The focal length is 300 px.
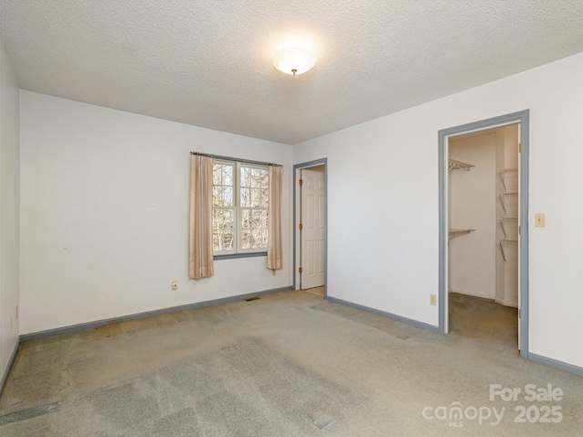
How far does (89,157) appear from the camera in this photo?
350cm

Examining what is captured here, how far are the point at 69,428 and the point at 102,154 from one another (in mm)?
2853

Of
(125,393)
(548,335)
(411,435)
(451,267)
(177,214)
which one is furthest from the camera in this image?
(451,267)

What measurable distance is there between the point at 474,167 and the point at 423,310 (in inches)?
110

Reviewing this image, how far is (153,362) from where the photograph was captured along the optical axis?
8.73 ft

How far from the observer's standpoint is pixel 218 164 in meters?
4.59

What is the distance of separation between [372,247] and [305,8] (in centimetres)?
295

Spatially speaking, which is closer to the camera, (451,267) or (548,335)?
(548,335)

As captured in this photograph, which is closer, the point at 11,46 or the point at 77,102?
the point at 11,46

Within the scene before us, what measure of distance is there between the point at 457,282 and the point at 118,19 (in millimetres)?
5661

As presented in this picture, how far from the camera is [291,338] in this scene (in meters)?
3.18

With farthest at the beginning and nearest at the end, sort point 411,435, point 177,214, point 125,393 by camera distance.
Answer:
point 177,214 → point 125,393 → point 411,435

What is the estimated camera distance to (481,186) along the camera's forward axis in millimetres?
4859

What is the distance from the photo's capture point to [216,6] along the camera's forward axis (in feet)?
6.13

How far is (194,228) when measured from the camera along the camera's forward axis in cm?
420

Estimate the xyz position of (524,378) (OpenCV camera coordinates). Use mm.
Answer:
(1830, 1250, 2354)

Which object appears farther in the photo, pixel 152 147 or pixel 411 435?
pixel 152 147

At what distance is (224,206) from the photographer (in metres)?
4.64

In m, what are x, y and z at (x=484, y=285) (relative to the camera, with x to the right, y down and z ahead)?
(3.10, 1.08, 4.81)

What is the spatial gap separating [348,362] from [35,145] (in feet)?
12.6

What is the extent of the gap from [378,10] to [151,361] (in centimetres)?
325

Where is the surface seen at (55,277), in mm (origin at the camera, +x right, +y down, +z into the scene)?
(-2585, 644, 3285)

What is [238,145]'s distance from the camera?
15.6 ft
